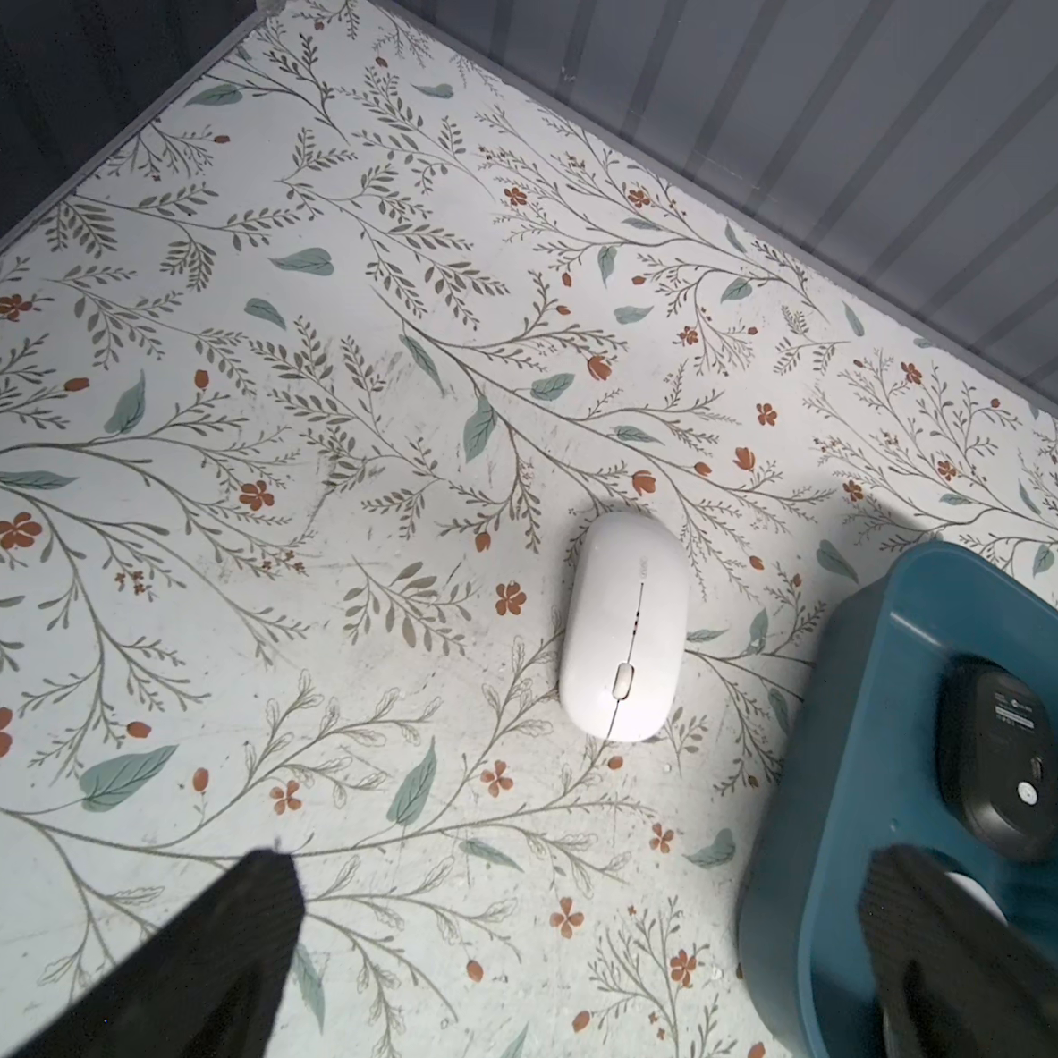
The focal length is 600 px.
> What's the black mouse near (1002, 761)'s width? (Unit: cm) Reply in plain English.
The black mouse near (1002, 761) is roughly 6.3cm across.
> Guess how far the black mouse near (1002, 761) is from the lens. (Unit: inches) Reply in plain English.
In this image, the depth of the black mouse near (1002, 761) is roughly 12.4in.
